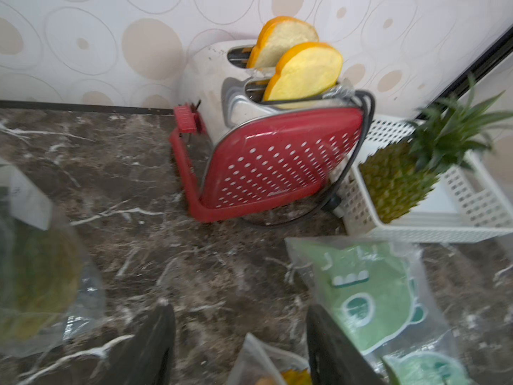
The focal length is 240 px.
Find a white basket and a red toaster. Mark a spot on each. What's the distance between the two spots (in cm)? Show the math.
White basket: at (466, 211), depth ≈ 52.7 cm
Red toaster: at (258, 152), depth ≈ 27.9 cm
Gap across the image ≈ 49.2 cm
Depth gap = 52.7 - 27.9 = 24.8 cm
Straight-line distance = √(gap across the image² + depth gap²) = √(49.2² + 24.8²) = 55.1 cm
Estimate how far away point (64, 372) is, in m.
0.262
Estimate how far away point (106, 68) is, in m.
0.438
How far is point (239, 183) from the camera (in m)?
0.319
